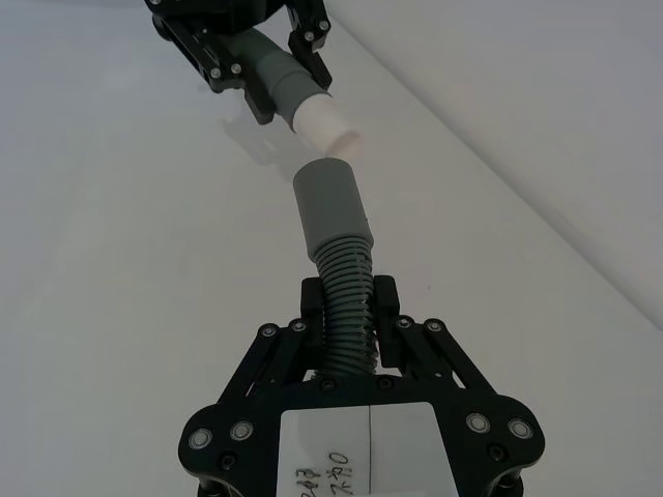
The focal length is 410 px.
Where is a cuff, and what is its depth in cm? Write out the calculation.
Position in the image: (329, 207)
Edge pixels: (300, 213), (359, 199)
Size in the image = √((359 − 300)² + (213 − 199)²) = 61 px
Actual size ≈ 2.6 cm
Depth = focal length × actual size ÷ size in the image = 410 × 2.6 ÷ 61 = 17.5 cm
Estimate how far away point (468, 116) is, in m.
0.383
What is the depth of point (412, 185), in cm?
33.3
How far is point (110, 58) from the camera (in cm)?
38.5
